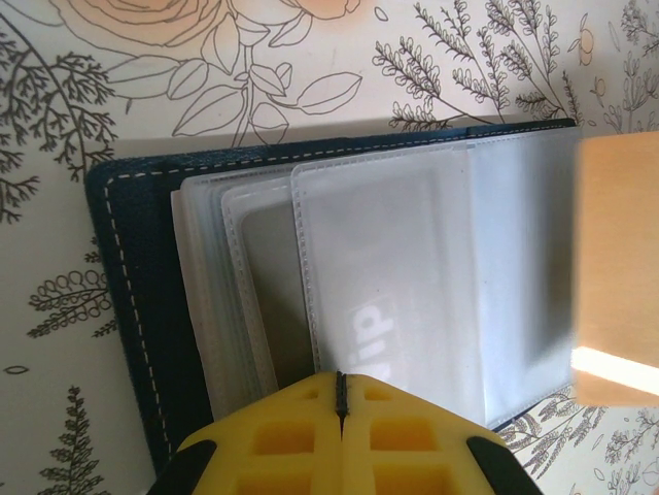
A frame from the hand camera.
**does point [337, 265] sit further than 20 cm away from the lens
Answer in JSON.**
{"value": false}

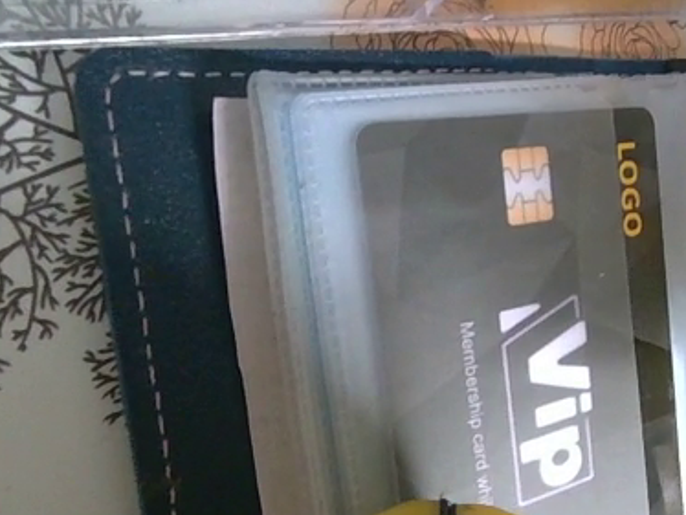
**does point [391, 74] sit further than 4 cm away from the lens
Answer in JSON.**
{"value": true}

